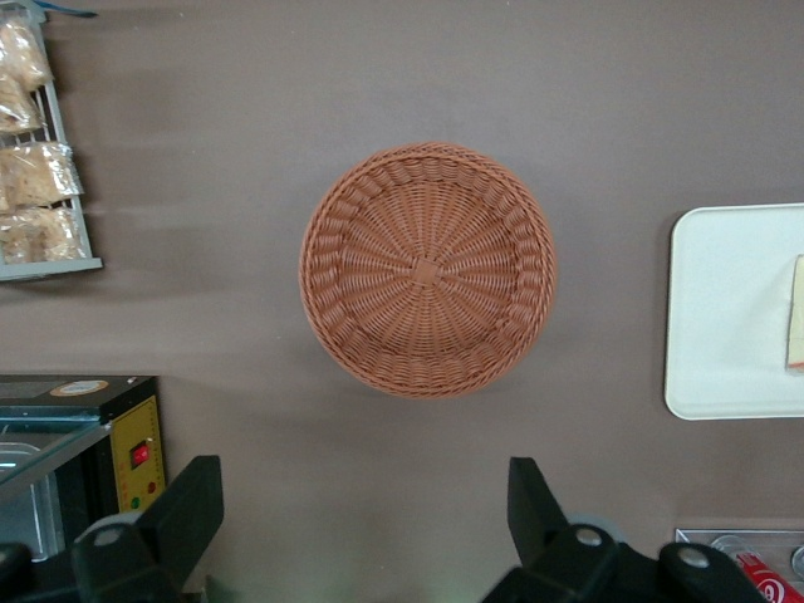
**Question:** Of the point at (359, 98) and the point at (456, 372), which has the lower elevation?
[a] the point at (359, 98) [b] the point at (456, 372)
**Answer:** a

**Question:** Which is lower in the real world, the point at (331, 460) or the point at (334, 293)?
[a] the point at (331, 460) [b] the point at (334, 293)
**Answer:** a

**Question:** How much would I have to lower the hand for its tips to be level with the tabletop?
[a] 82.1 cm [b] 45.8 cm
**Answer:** b

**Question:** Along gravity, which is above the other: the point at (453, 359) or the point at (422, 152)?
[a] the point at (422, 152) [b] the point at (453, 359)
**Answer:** a

